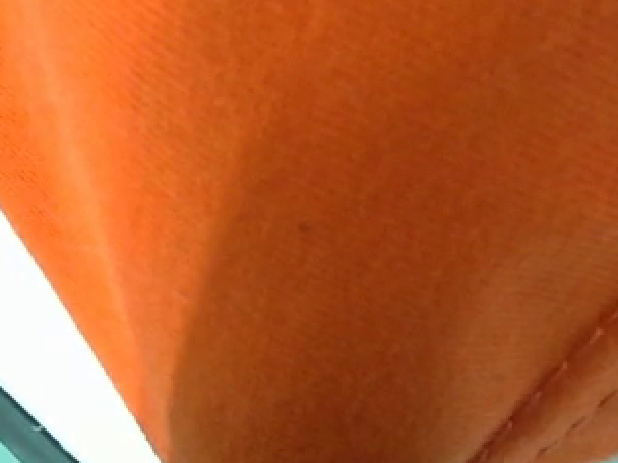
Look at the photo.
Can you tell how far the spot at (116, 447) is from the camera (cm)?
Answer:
It's roughly 35.2 cm from the lens.
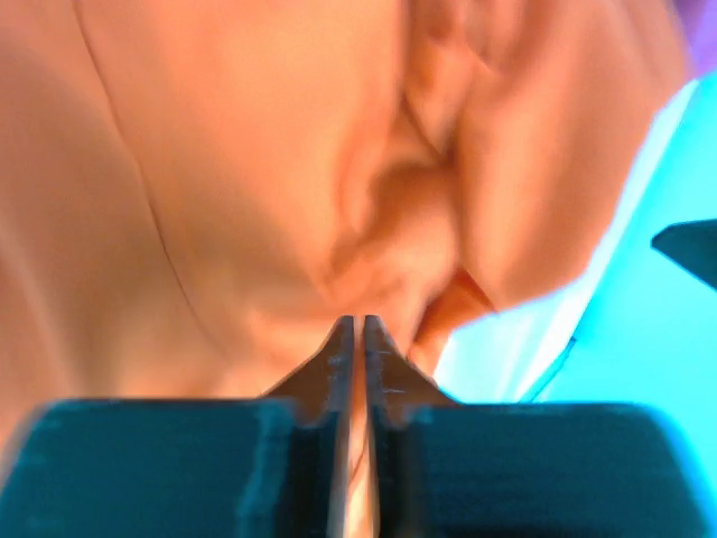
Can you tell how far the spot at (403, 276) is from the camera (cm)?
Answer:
It's roughly 18.1 cm from the lens.
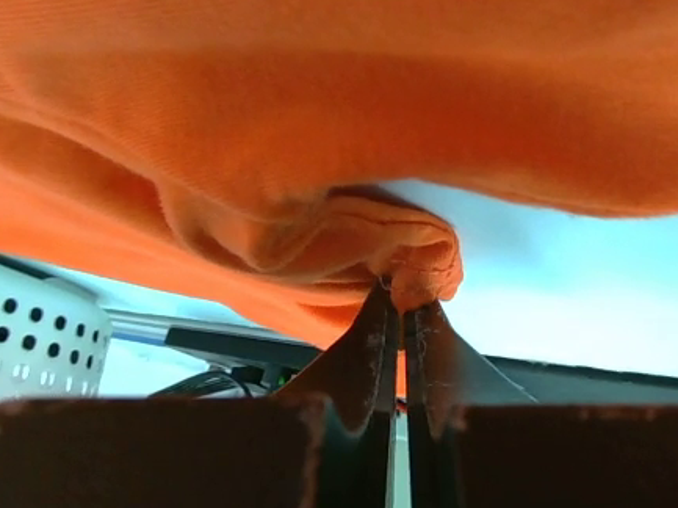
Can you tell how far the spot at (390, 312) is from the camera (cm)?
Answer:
It's roughly 11.8 cm from the lens.
